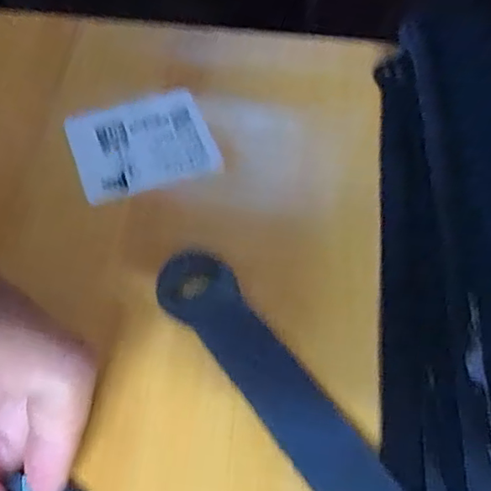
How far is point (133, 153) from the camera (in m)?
0.25
